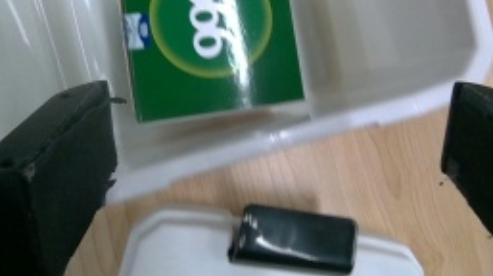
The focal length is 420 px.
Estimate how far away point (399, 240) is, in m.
0.272
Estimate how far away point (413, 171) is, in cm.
27.8
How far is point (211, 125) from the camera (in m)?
0.249
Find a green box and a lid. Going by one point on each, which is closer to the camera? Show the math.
Green box: at (213, 58), depth ≈ 18.5 cm
Lid: at (179, 273), depth ≈ 22.3 cm
Depths: 18.5 < 22.3
Answer: green box
